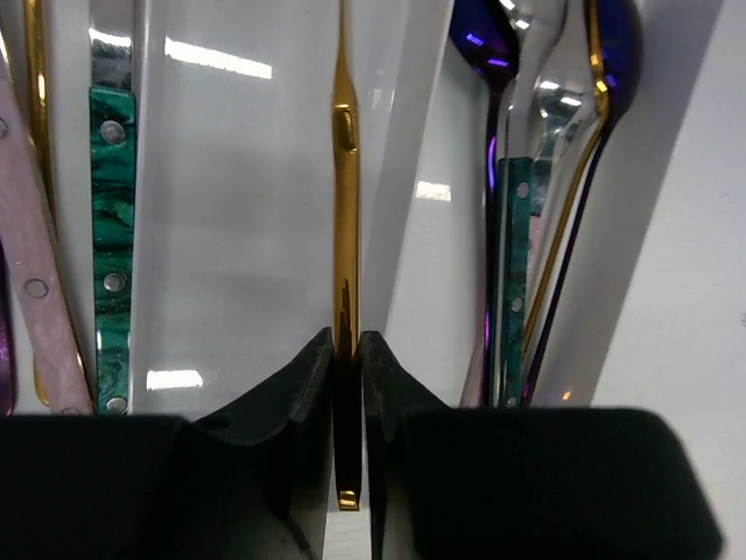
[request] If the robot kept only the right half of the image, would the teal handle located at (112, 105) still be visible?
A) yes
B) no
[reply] B) no
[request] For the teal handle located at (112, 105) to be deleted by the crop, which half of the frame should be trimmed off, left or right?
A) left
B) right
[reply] A) left
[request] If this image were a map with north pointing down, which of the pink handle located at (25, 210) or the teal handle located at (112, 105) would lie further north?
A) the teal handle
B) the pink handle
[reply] B) the pink handle
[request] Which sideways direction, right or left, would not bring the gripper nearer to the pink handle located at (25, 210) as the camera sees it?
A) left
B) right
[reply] B) right
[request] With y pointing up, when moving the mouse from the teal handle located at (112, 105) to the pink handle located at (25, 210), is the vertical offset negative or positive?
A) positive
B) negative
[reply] B) negative
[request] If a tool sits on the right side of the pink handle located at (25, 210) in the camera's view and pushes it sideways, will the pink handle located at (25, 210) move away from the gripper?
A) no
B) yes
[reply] B) yes
